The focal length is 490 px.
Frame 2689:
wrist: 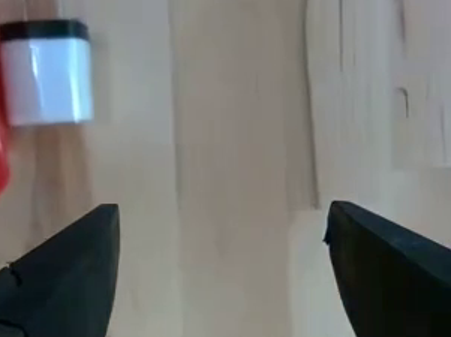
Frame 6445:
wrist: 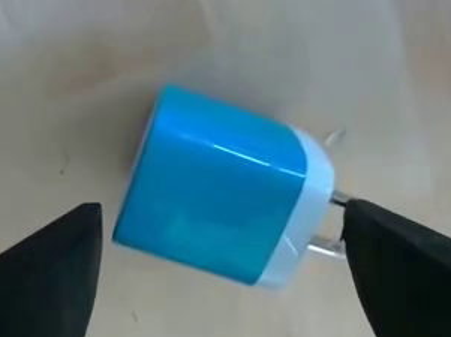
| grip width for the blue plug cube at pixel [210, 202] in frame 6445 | 42mm |
